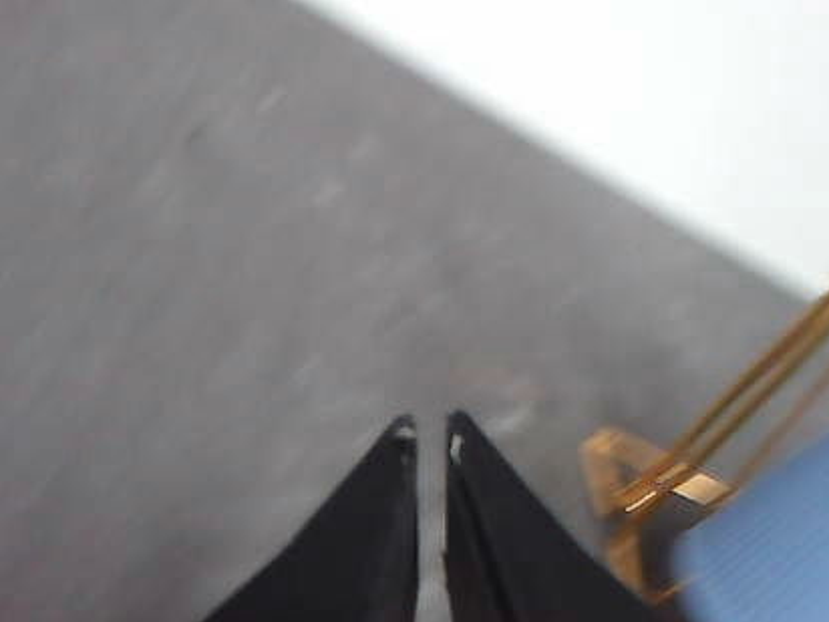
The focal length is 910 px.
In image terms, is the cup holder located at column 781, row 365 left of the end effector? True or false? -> false
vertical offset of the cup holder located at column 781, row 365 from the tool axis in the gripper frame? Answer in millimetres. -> Move 110 millimetres down.
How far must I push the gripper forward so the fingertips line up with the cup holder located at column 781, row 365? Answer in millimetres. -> 219 millimetres more.
